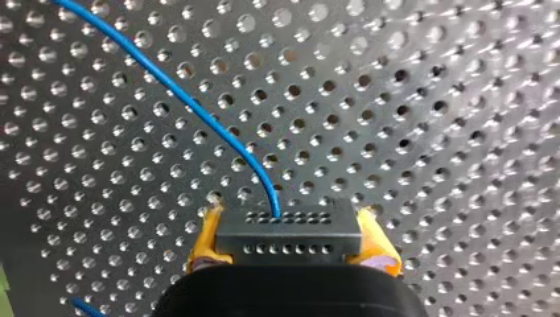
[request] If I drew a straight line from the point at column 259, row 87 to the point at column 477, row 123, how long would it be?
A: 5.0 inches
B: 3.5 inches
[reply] A
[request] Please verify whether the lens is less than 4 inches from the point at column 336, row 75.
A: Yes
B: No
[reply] B
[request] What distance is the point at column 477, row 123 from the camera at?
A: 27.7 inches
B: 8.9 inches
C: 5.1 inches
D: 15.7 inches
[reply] B
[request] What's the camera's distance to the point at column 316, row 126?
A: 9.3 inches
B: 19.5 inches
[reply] A
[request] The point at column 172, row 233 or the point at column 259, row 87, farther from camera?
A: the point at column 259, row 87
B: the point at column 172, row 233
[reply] B
